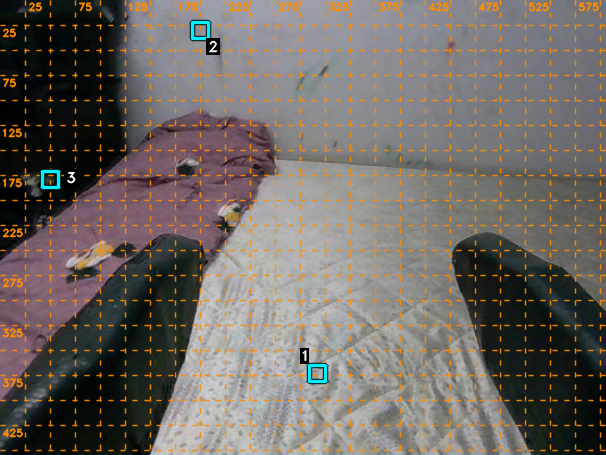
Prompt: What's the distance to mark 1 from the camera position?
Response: around 580 mm

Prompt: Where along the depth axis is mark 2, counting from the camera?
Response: around 1220 mm

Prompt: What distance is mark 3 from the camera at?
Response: around 1149 mm

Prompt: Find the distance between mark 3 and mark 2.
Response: around 646 mm

